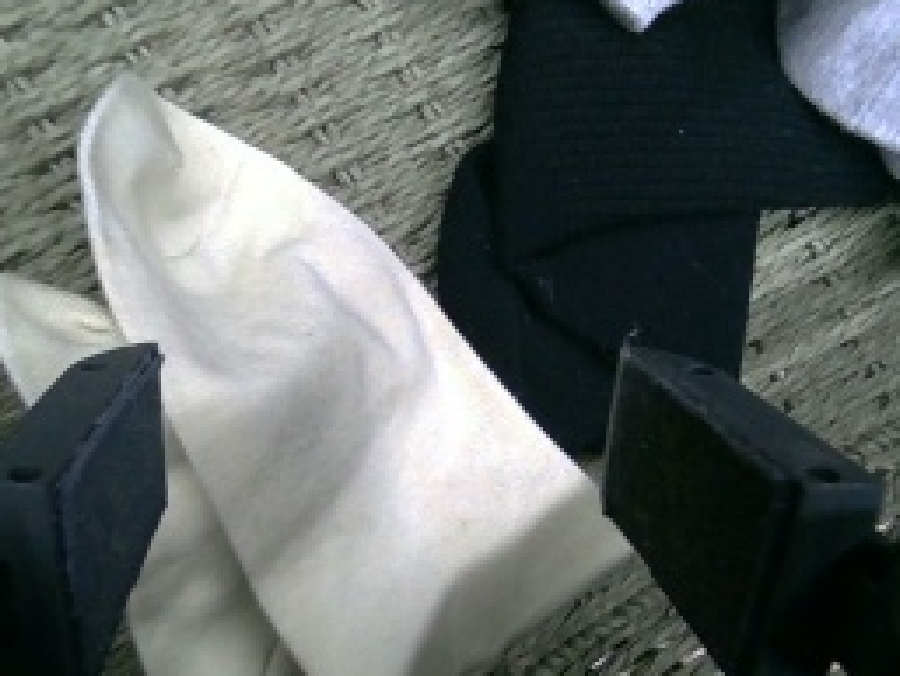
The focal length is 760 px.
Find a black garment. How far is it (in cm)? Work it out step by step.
Location: (663, 138)
Edges: (438, 291), (781, 79)
Apparent size = √((781 − 438)² + (291 − 79)²) = 403 px
Physical size ≈ 9.6 cm
Depth = focal length × physical size / apparent size = 760 × 9.6 / 403 = 18.1 cm
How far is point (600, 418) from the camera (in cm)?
17.8
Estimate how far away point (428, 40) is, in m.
0.181
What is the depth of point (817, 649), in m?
0.076
